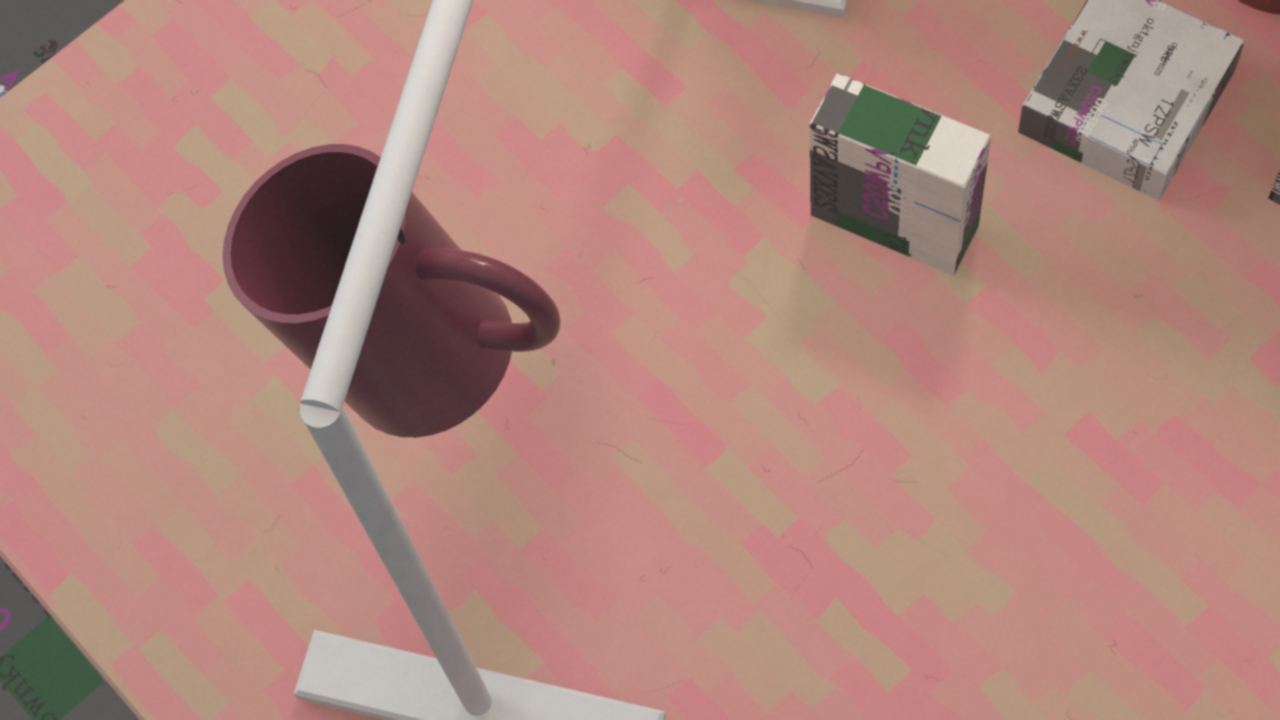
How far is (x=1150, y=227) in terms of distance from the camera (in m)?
1.10

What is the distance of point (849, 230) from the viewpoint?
110.6 cm

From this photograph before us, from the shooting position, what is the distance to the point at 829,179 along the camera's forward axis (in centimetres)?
106.8

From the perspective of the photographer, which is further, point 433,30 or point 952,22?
point 952,22

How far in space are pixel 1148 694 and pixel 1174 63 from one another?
0.972ft

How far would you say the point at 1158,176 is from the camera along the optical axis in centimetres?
108.3

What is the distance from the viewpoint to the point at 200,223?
1.13 meters

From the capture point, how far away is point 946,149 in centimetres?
101.9

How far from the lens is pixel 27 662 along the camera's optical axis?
200.9cm

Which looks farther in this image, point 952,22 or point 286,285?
point 952,22

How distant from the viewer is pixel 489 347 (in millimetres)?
807

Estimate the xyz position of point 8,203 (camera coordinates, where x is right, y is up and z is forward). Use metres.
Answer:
(-0.307, 0.076, 1.146)

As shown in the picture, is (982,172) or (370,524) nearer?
(370,524)

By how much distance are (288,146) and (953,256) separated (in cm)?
32.7

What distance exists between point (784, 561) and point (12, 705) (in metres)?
1.14

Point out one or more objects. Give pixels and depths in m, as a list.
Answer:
- mug (420,306): 0.771 m

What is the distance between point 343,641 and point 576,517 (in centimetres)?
11.8

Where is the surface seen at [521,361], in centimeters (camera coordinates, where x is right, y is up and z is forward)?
(-5.5, -0.1, 109.4)
